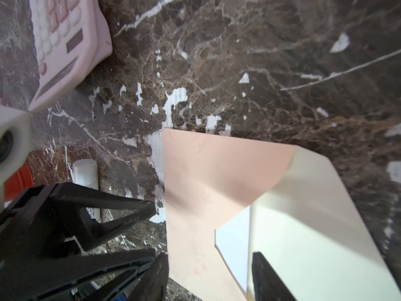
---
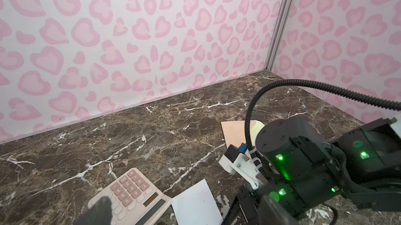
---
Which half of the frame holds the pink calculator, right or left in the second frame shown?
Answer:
left
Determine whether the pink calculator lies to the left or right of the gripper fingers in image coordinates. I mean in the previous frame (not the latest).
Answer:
left
